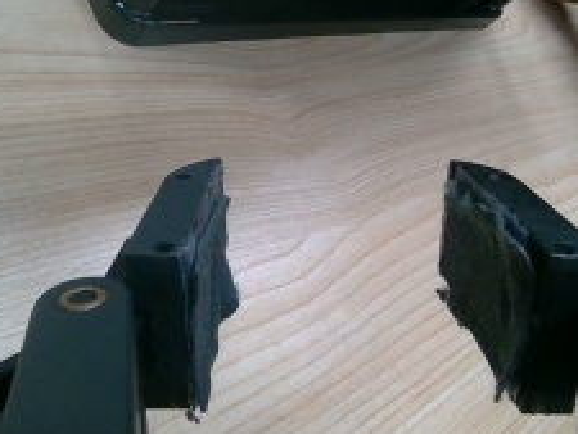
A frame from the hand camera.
Of the spot at pixel (x=137, y=93) and the spot at pixel (x=119, y=322), the one farther from the camera is the spot at pixel (x=137, y=93).
The camera is separated from the spot at pixel (x=245, y=47) by 228 mm.
The distance from the camera to the spot at pixel (x=214, y=427) comes out to 166 mm.
Straight-line distance, the spot at pixel (x=119, y=322) to the spot at pixel (x=34, y=394): 13 mm.
